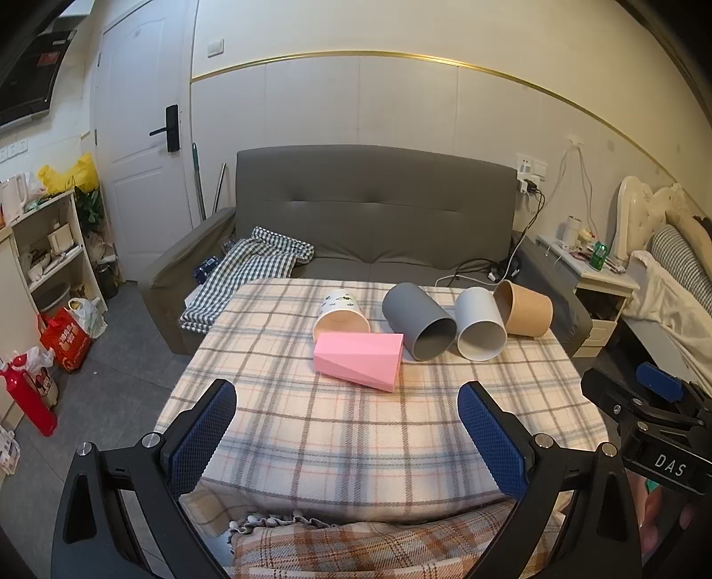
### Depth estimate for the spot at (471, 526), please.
0.166 m

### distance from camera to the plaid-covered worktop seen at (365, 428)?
0.266 m

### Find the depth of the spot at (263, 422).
0.266 m

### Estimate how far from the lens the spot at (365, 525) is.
0.187 m

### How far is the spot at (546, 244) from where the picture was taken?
0.986 m

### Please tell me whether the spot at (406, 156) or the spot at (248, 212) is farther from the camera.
the spot at (248, 212)

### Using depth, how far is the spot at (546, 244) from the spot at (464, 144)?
0.580 m

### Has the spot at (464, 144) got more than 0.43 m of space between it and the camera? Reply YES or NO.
YES

